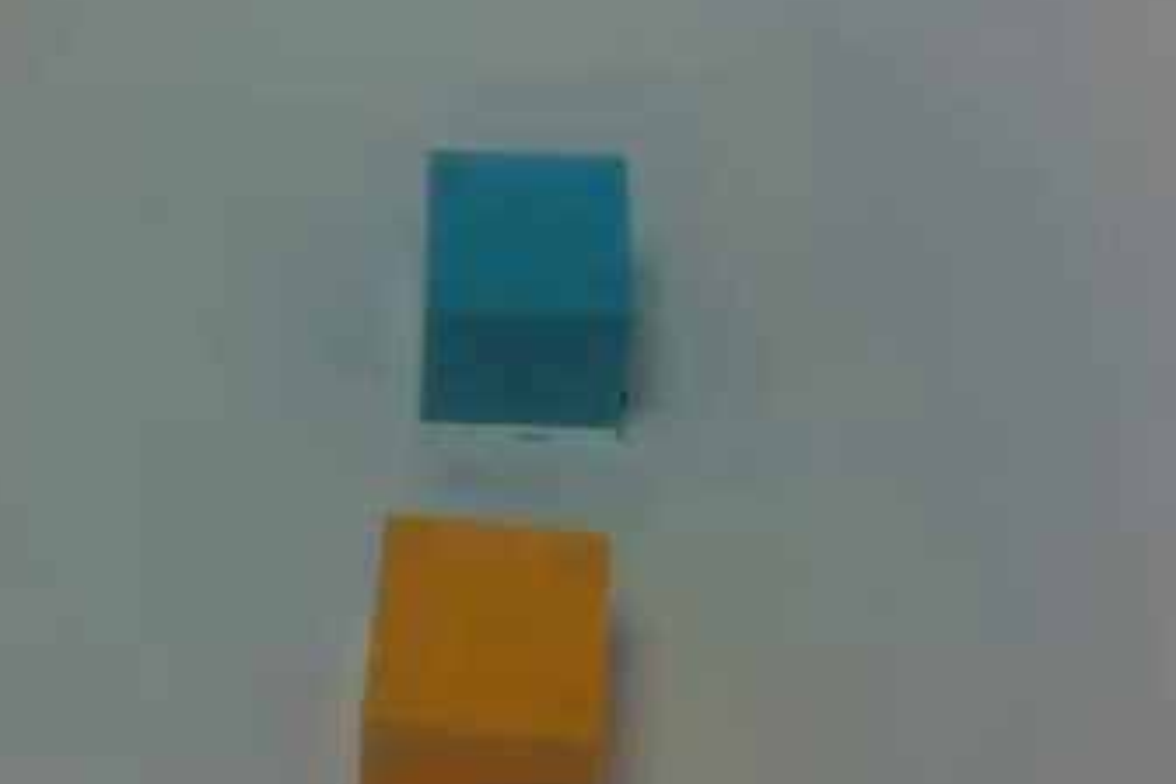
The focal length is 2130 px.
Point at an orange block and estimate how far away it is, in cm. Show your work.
Location: (491, 628)
Edges: (371, 658), (605, 676)
Size in pixels = √((605 - 371)² + (676 - 658)²) = 235 px
Real size ≈ 3.9 cm
Depth = focal length × real size / size in pixels = 2130 × 3.9 / 235 = 35.3 cm
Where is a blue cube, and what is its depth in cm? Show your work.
Location: (530, 267)
Edges: (524, 421), (535, 155)
Size in pixels = √((535 - 524)² + (421 - 155)²) = 266 px
Real size ≈ 5.3 cm
Depth = focal length × real size / size in pixels = 2130 × 5.3 / 266 = 42.4 cm
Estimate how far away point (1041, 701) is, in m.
0.399
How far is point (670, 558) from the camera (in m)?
0.415
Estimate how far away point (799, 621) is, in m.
0.408
